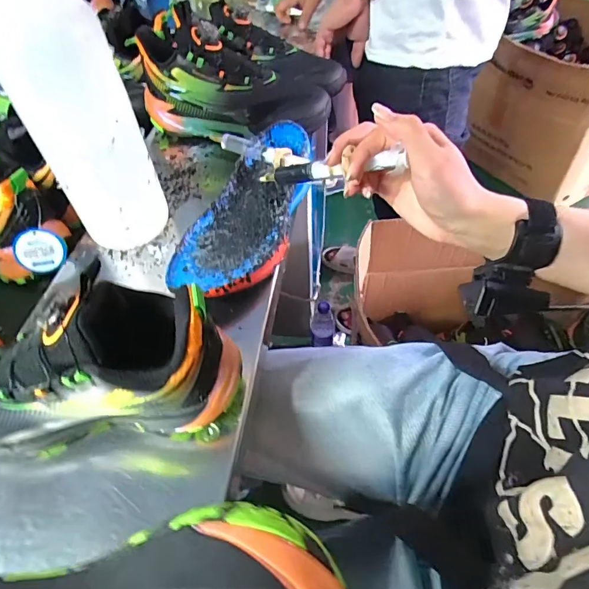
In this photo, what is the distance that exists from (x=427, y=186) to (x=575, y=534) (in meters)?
0.228

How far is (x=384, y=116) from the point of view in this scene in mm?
310

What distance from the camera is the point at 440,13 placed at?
2.065 feet

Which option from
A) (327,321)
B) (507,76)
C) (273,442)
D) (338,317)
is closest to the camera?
(273,442)

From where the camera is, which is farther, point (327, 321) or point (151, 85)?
point (327, 321)

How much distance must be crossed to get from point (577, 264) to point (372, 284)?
0.672 m

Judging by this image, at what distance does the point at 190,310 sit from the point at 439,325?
1.019m

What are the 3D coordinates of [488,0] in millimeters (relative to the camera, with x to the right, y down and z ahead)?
(283, -430, 639)

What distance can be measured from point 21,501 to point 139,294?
17.8 cm

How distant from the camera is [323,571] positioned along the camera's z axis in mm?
165

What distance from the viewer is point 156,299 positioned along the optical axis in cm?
29.8

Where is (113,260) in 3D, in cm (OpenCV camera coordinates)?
(-20.2, -3.8, 46.0)

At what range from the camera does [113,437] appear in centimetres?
33.8

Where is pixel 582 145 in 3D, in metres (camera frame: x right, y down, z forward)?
(0.904, -0.467, 1.375)

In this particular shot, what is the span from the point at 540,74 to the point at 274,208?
1325mm

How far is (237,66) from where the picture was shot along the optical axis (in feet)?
1.760

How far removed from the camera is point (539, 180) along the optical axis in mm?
1567

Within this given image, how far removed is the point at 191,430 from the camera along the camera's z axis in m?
0.317

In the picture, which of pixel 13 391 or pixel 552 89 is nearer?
pixel 13 391

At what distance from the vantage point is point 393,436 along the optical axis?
15.67 inches

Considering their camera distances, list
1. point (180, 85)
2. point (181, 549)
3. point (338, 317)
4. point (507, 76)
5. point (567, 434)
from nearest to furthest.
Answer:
point (181, 549)
point (567, 434)
point (180, 85)
point (338, 317)
point (507, 76)

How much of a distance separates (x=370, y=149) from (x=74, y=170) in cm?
26.7
